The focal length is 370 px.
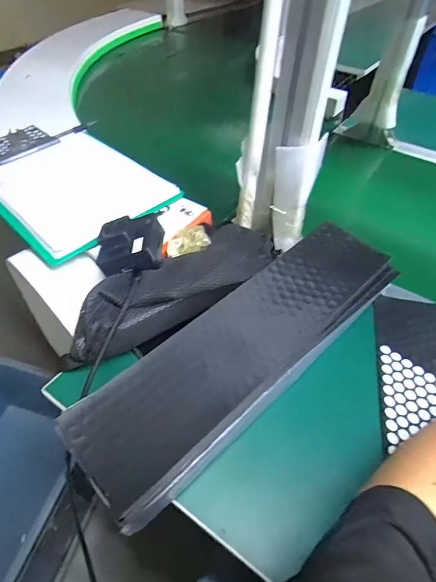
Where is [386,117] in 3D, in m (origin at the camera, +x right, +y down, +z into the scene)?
(0.357, -0.367, 0.780)

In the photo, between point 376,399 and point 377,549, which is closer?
point 377,549

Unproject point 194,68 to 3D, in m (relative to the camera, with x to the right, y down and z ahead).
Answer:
(-0.093, -0.881, 1.457)

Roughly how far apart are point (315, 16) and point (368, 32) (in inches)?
36.89

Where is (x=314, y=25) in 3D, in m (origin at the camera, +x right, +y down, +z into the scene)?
(0.093, -0.256, 0.355)

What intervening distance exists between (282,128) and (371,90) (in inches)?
18.97

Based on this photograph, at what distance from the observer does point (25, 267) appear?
0.506 m

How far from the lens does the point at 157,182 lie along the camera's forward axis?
0.596 meters

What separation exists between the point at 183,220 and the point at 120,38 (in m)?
1.107

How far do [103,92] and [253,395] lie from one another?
3.455 ft

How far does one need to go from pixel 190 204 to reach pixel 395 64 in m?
0.509

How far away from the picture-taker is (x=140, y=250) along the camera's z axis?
16.73 inches

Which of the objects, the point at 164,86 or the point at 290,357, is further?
the point at 164,86

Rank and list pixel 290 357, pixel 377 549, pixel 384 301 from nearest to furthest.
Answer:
pixel 377 549
pixel 290 357
pixel 384 301

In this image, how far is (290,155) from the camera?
0.440 meters

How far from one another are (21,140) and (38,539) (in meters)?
0.742

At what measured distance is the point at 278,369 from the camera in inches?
14.77

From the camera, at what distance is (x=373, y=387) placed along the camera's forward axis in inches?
16.32

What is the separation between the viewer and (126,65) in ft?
3.980

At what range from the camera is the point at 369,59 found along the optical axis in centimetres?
108.7

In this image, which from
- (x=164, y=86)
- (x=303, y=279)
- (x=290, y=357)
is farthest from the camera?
(x=164, y=86)

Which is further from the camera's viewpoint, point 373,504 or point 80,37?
point 80,37

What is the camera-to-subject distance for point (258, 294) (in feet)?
1.402
